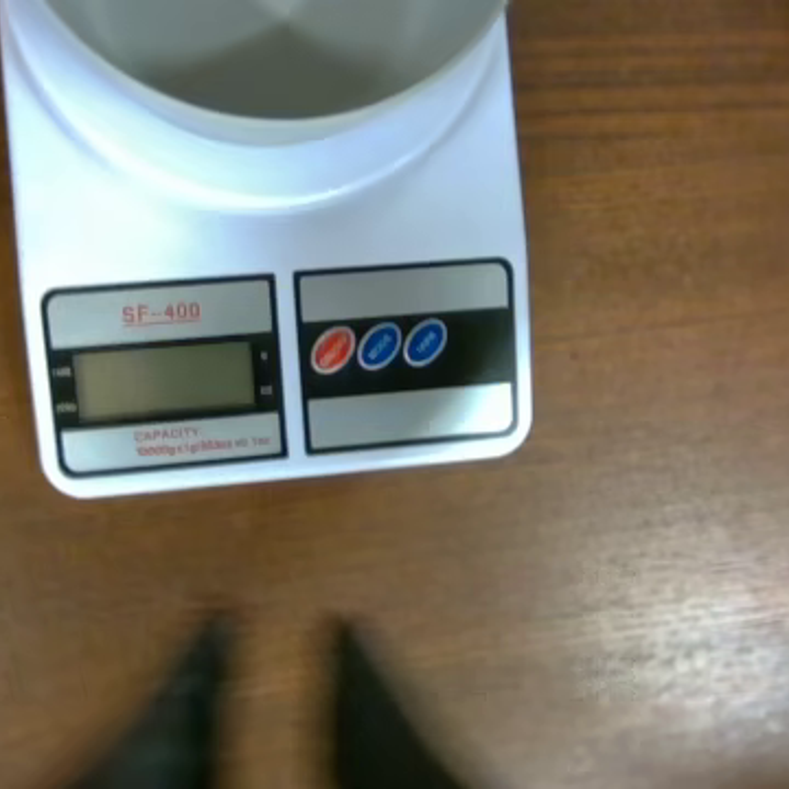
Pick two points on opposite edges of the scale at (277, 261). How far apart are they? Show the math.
Real span ≈ 15.2 cm
Edge pixels: (17, 251), (522, 211)
Span in pixels = √((522 − 17)² + (251 − 211)²) = 507 px
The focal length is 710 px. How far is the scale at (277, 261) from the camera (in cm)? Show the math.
Distance from the camera = focal length × real span ÷ span in pixels = 710 × 15.2 ÷ 507 = 21.3 cm
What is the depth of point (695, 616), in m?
0.25
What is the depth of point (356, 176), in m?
0.20
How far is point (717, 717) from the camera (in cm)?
24.9
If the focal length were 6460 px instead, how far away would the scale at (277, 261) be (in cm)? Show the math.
Distance from the camera = focal length × real span ÷ span in pixels = 6460 × 15.2 ÷ 507 = 193.7 cm
